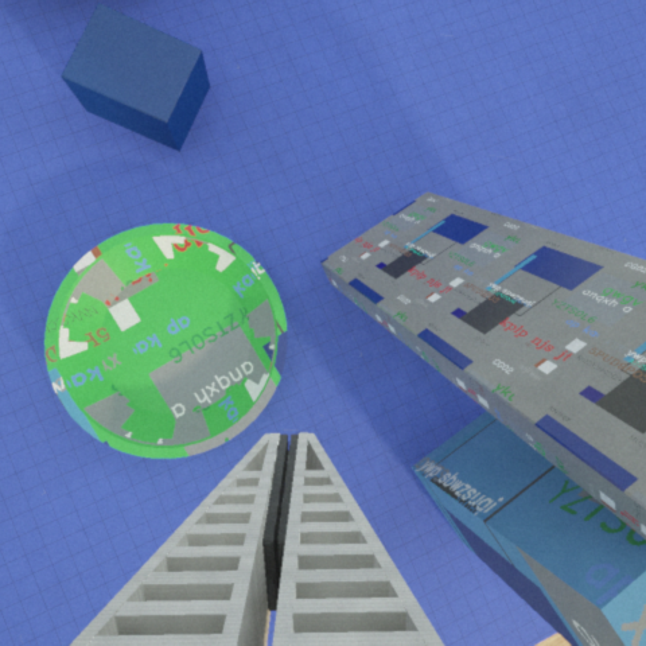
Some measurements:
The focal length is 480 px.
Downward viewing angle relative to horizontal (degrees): 83 degrees
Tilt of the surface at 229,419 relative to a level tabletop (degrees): 50 degrees
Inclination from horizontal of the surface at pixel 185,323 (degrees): 0 degrees
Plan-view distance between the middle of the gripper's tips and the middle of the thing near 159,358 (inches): 2.4 inches
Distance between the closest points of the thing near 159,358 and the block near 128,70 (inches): 1.6 inches
